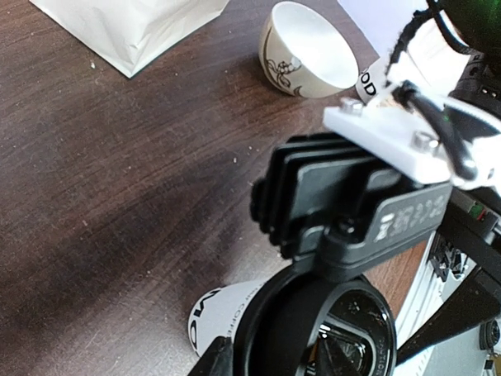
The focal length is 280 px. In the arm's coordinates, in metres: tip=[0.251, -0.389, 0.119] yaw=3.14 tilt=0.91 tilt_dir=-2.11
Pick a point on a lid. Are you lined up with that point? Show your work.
Lid: at (281, 339)
Where the gripper would land if lowered straight down: (274, 350)
Offset right in the image ≈ 0.000 m
Offset up in the image ≈ 0.005 m
Image right, in the arm's axes = (cos(yaw), sin(yaw)) = (cos(3.14), sin(3.14)) = (-1.000, 0.002)
Image up, in the arm's axes = (-sin(yaw), cos(yaw)) = (-0.002, -1.000)
Move = offset right × image right + offset up × image up = 0.000 × (-1.000, 0.002) + 0.005 × (-0.002, -1.000) = (0.000, -0.005) m
New position = tip + move = (0.251, -0.389) + (0.000, -0.005) = (0.251, -0.394) m
Length of the move = √(0.000² + (-0.005)²) = 0.005 m
Lined up (within 0.02 m)? 0.005 < 0.02, so yes
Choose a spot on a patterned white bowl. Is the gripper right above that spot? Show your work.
Patterned white bowl: at (305, 49)
Where the gripper would land if lowered straight down: (274, 350)
Offset right in the image ≈ 0.096 m
Offset up in the image ≈ 0.293 m
Image right, in the arm's axes = (cos(yaw), sin(yaw)) = (cos(3.14), sin(3.14)) = (-1.000, 0.002)
Image up, in the arm's axes = (-sin(yaw), cos(yaw)) = (-0.002, -1.000)
Move = offset right × image right + offset up × image up = 0.096 × (-1.000, 0.002) + 0.293 × (-0.002, -1.000) = (-0.097, -0.293) m
New position = tip + move = (0.251, -0.389) + (-0.097, -0.293) = (0.154, -0.682) m
Length of the move = √((-0.097)² + (-0.293)²) = 0.309 m
Lined up (within 0.02 m)? 0.309 ≥ 0.02, so no
